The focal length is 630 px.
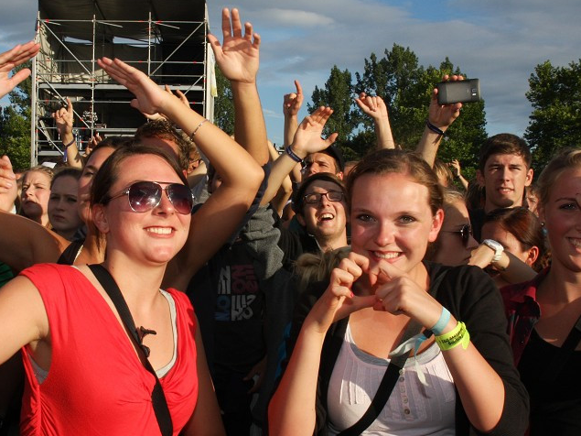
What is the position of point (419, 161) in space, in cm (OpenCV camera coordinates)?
(50, -22, 252)

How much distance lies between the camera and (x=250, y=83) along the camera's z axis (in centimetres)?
318

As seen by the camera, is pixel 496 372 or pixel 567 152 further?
pixel 567 152

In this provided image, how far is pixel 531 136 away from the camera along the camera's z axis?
40.4 meters

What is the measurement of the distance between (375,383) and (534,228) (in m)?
2.28

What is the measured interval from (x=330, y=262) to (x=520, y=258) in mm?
1293

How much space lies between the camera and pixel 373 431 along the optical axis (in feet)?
7.31

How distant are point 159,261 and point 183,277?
2.27 ft

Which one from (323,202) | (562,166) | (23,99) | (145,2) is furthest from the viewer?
(23,99)

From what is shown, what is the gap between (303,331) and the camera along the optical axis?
7.01ft

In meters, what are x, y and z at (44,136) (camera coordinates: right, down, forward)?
(-7.91, -2.61, 19.94)

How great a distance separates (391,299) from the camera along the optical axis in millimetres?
2038

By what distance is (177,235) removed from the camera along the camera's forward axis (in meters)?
2.38

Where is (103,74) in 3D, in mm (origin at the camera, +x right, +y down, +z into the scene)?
(-5548, -4259, 18592)

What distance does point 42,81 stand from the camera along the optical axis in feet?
59.1

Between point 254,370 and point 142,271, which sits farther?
point 254,370

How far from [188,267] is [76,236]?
3.02 feet

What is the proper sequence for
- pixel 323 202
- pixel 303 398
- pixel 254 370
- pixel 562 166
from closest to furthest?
pixel 303 398 → pixel 562 166 → pixel 254 370 → pixel 323 202

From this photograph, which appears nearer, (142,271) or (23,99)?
(142,271)

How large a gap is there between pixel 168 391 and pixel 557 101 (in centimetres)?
4160

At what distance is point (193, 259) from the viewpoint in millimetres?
2987

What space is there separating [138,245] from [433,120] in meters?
3.31

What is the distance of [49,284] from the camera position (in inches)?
79.6
